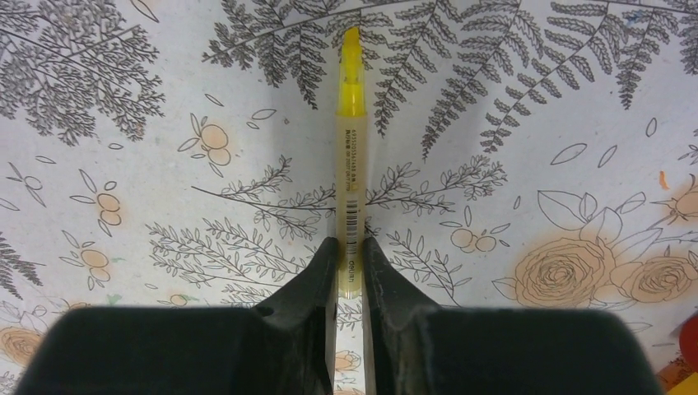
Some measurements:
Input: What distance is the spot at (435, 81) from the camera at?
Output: about 117 millimeters
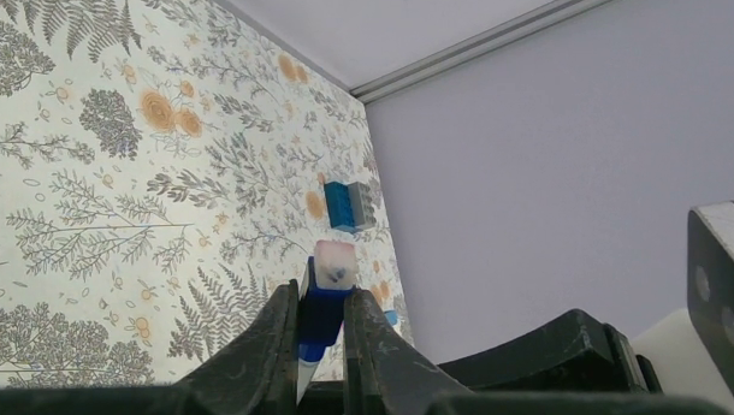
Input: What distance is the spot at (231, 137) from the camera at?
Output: about 566 millimeters
